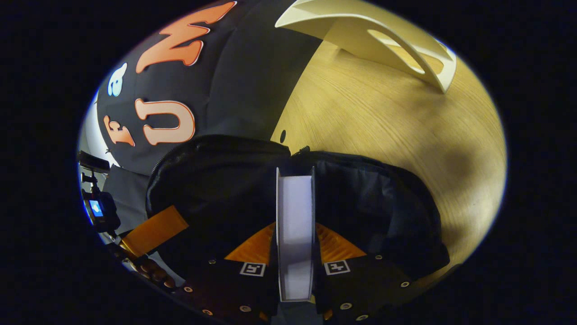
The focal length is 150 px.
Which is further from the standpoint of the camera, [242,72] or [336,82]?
[242,72]

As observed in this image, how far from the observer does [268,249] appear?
0.10 meters

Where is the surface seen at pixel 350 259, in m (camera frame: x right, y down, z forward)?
(0.038, 0.067, 0.067)

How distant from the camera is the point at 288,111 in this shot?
1.747 ft

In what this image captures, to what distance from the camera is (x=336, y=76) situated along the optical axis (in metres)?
0.26

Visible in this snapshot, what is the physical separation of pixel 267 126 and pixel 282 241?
2.097 ft

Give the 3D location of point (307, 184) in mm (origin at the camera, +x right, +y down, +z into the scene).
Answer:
(17, 20, 136)

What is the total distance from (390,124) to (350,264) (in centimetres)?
18.8

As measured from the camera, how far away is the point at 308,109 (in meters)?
0.37

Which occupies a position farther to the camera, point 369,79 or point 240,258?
point 369,79

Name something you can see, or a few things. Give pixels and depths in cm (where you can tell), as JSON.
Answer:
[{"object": "schoolbag", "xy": [216, 180]}, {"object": "book", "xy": [295, 198], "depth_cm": 13.1}]

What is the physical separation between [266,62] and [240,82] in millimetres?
127

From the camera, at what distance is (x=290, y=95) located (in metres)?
0.54

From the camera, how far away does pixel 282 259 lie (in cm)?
10.6

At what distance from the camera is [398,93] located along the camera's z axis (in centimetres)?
13.2

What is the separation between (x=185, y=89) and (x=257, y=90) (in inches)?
11.31

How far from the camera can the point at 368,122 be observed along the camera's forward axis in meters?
0.19

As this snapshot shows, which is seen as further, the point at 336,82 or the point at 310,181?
the point at 336,82
